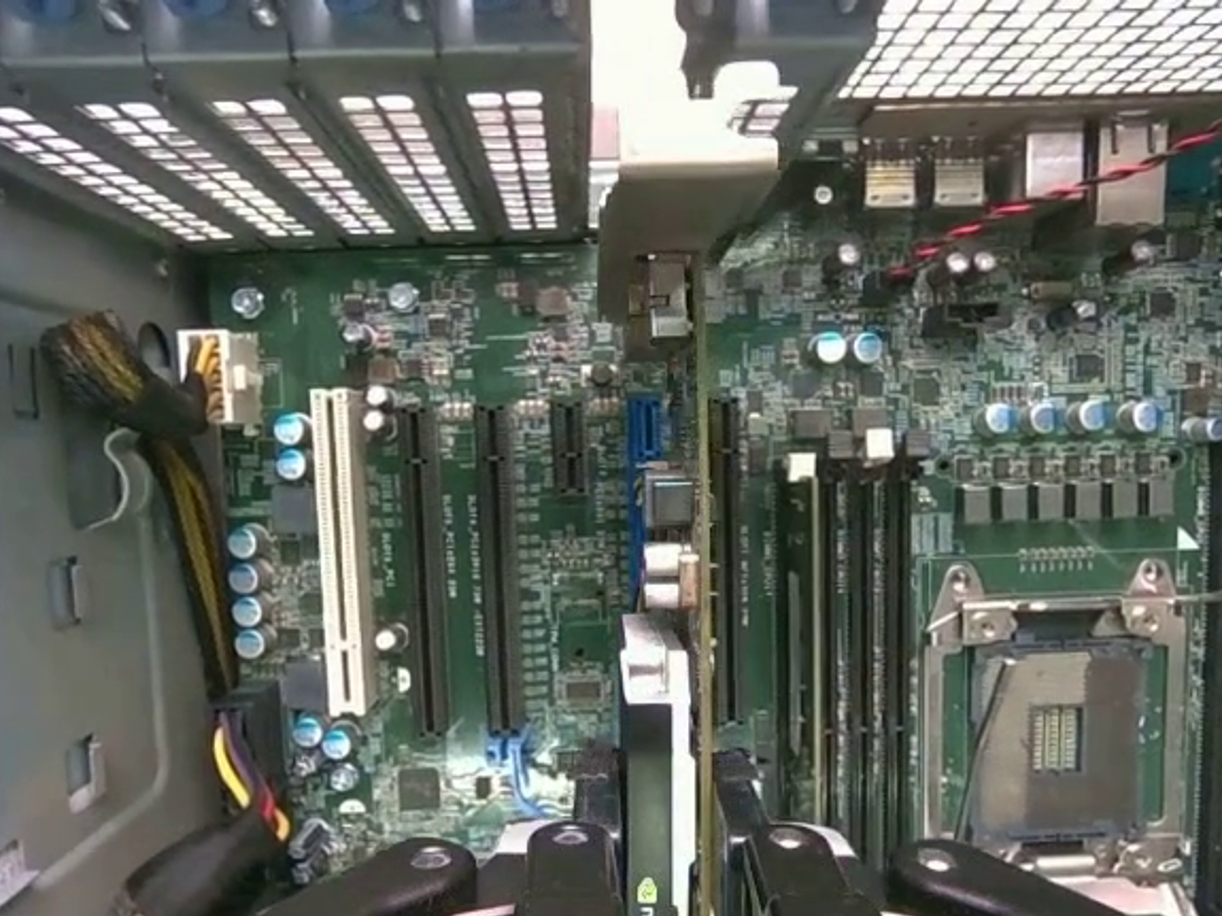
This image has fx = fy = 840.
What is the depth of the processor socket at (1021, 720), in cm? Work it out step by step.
Physical size: about 7.7 cm
Edge pixels: (923, 720), (1184, 720)
Size in the image = 1184 - 923 = 261 px
Distance = focal length * physical size / size in the image = 840 * 7.7 / 261 = 24.8 cm
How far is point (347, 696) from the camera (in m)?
0.220
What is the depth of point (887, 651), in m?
0.234
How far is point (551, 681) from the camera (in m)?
0.235
